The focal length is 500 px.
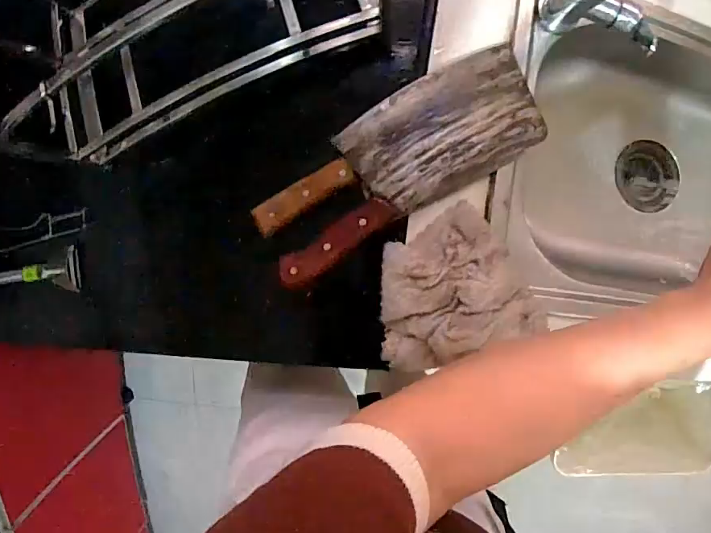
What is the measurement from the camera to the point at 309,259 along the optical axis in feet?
1.554

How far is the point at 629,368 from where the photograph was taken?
264 millimetres

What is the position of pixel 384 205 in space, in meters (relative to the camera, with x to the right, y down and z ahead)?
(0.026, -0.058, 0.472)

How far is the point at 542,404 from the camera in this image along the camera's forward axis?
0.258 m

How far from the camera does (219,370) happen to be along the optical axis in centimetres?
135.3

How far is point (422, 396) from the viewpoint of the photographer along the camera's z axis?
264 mm

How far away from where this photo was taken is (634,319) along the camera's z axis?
0.271 metres

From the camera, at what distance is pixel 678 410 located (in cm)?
64.7

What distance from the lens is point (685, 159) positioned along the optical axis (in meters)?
0.599

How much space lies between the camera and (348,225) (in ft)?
1.553
